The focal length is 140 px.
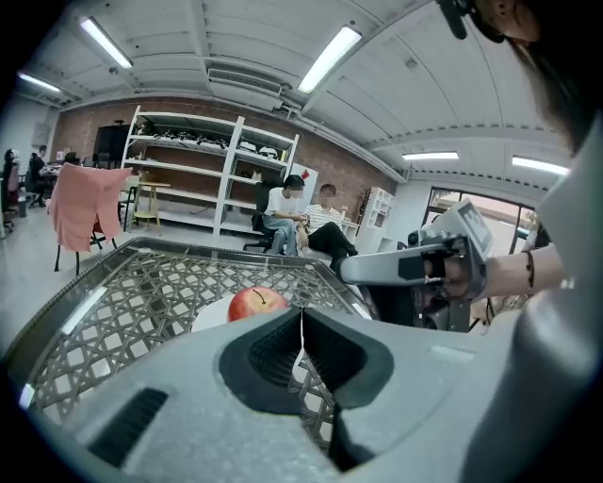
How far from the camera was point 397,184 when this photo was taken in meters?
4.41

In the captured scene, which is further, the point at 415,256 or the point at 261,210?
the point at 261,210

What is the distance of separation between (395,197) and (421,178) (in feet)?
3.58

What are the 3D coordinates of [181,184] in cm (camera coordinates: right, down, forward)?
(-239.2, -107.3, 223.7)

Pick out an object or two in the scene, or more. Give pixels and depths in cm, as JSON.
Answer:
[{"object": "apple", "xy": [255, 303], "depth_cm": 15.6}]

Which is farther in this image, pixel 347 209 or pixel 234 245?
pixel 347 209

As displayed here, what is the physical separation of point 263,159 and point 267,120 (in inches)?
48.29

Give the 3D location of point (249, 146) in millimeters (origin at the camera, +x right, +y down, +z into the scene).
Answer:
(-878, -1542, 2074)

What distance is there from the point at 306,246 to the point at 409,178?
4928 mm

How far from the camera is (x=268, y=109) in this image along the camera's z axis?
2.29 meters

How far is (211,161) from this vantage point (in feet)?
7.75

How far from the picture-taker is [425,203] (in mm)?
3644

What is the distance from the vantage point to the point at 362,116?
7.386 feet

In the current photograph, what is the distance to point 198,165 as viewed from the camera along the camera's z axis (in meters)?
2.29

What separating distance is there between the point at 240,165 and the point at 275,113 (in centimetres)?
132.8

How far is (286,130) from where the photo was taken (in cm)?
270.3

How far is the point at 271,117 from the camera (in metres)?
2.50

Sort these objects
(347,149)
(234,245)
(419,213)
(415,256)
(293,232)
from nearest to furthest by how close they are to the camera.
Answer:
(415,256) < (293,232) < (234,245) < (347,149) < (419,213)
